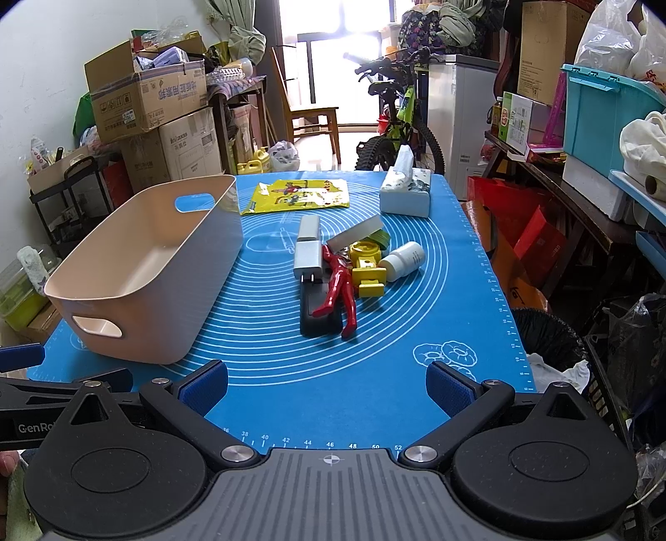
1. What's the camera depth reading for the spot at <589, 181>? Answer in a sentence.
The camera sees the spot at <589, 181> at a depth of 58.6 cm.
2. How far is the spot at <282, 111> from where the picture was taken? Answer in a sentence.
The spot at <282, 111> is at a depth of 202.2 cm.
3. For the spot at <109, 86> and the spot at <522, 385>, which is farther from the camera? Answer in a sentence.
Of the two, the spot at <109, 86> and the spot at <522, 385>, the farther is the spot at <109, 86>.
4. The spot at <200, 58> — depth? Answer in a sentence.
In camera coordinates, the spot at <200, 58> has a depth of 102.3 cm.
5. Compute the depth of the spot at <290, 118> in camera coordinates. Answer in a sentence.
The scene depth at the spot at <290, 118> is 194.7 cm.
6. distance from camera to the spot at <471, 320>? Answer in a sentence.
Relative to the camera, the spot at <471, 320> sits at a depth of 35.3 cm.
7. Between the spot at <200, 58> and the spot at <471, 320>, what's the distance? Answer in a sentence.
The vector from the spot at <200, 58> to the spot at <471, 320> has a length of 150.2 cm.
